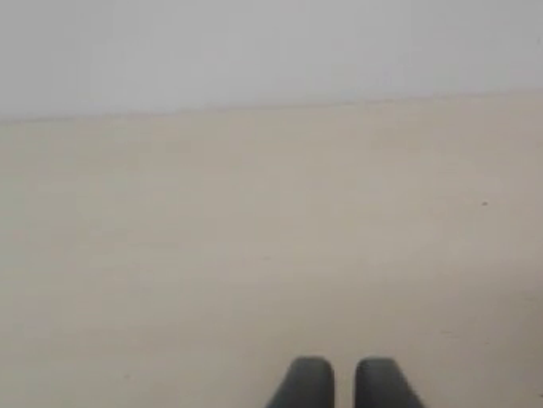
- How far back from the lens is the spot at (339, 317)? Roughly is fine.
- approx. 0.42 m
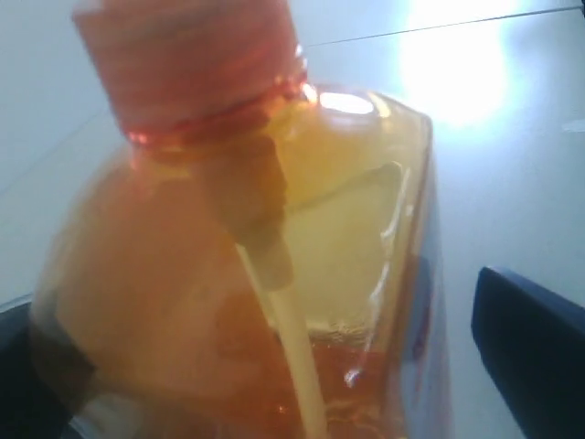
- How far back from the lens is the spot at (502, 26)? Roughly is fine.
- approx. 0.59 m
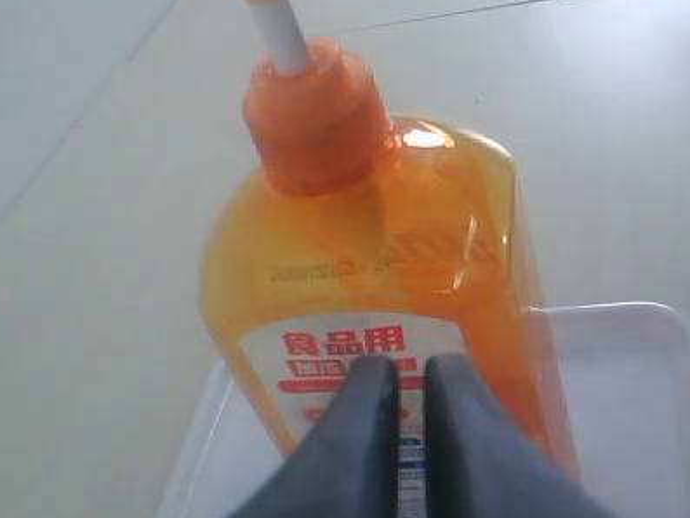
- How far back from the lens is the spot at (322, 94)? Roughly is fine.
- approx. 0.20 m
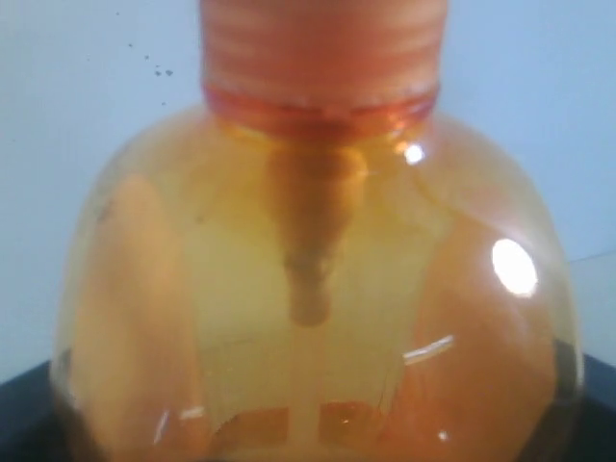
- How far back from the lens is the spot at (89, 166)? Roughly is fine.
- approx. 0.46 m
